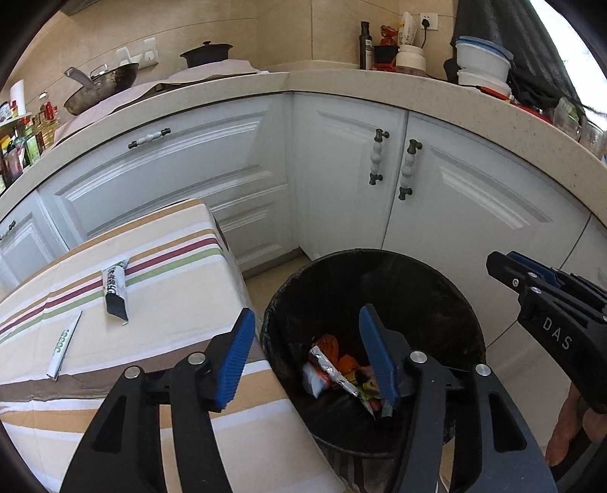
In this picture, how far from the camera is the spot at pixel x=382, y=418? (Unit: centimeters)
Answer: around 28.8 cm
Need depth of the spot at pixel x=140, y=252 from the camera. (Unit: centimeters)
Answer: around 23.4 cm
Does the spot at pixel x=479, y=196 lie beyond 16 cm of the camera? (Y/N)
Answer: Y
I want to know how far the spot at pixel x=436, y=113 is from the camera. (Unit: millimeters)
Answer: around 256 mm
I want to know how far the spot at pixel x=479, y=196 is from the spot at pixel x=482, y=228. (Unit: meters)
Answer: around 0.051 m
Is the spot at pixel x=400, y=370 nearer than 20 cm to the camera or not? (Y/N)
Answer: Y
